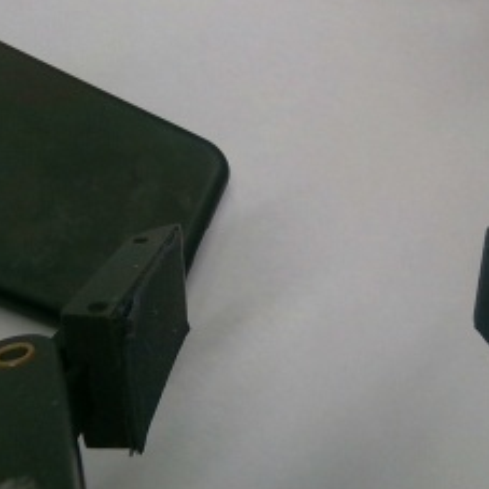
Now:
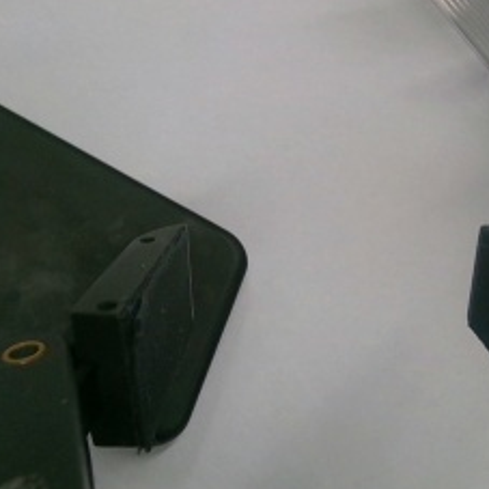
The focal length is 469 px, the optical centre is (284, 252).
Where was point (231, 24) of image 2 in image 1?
out of view
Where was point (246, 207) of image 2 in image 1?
[231, 123]
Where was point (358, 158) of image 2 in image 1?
[357, 73]
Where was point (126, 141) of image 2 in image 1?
[100, 61]
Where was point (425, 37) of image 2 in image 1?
out of view
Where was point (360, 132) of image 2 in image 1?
[359, 48]
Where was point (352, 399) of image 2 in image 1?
[354, 313]
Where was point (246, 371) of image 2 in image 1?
[234, 283]
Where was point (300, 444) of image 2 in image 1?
[295, 357]
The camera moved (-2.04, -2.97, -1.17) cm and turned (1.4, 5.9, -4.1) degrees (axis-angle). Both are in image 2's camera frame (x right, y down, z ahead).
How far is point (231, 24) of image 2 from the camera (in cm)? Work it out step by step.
Match in image 1: out of view, so can't triangulate
Depth by eye ≈ 23.3 cm
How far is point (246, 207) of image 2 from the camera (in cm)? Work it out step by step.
Match in image 1: (231, 123)
Lens distortion: small
Without the rotation = (231, 123) rotated by (-1.4, -5.9, 4.1) degrees = (191, 128)
Disparity in y = 128 - 207 = -79 px
Pixels from centre = 128 - 252 = -124 px
Depth = (focal length × move down - pixels from centre × move ahead) / disparity = (469 × (-2.97) - (-124) × (-1.17)) / (-79) = (-1392.93 - 145.08) / (-79) = -1538.01 / (-79) = 19.5 cm
